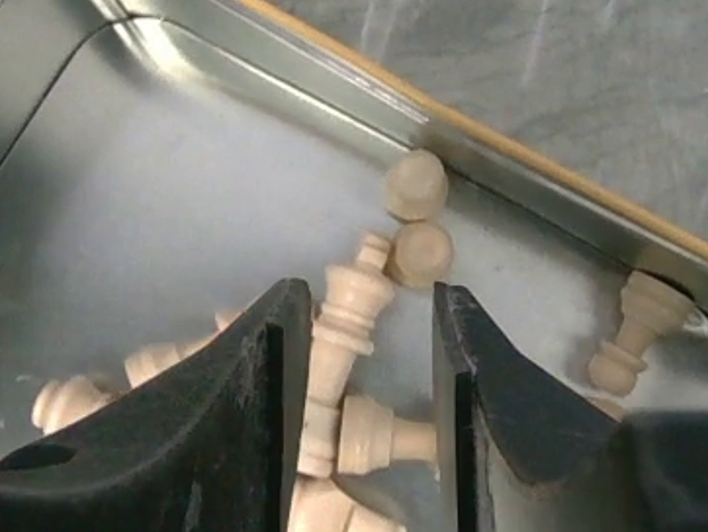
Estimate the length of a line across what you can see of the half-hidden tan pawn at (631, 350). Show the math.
Actual size ≈ 2.7 cm
Opposite edges: (610, 392), (665, 284)
Size in the image = √((665 - 610)² + (392 - 284)²) = 121 px
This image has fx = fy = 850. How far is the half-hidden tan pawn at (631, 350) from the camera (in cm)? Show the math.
Distance from the camera = focal length · actual size / size in the image = 850 · 2.7 / 121 = 19.0 cm
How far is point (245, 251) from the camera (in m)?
0.21
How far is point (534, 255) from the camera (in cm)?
20.9
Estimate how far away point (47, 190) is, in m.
0.21
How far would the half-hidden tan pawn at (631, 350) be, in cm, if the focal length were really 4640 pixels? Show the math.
Distance from the camera = focal length · actual size / size in the image = 4640 · 2.7 / 121 = 103.5 cm
